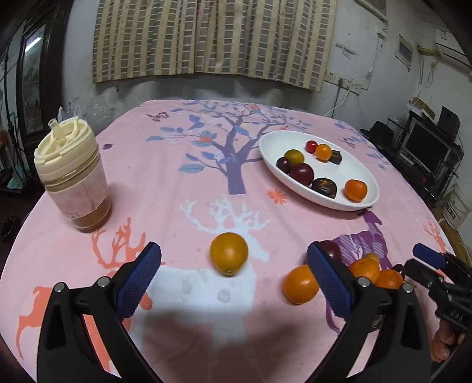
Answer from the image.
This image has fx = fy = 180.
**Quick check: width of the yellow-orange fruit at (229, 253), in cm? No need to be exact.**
about 4 centimetres

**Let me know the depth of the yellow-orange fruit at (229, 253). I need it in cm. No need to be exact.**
about 15 centimetres

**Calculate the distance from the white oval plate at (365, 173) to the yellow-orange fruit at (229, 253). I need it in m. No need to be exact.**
about 0.35 metres

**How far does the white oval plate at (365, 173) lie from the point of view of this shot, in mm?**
about 318 millimetres

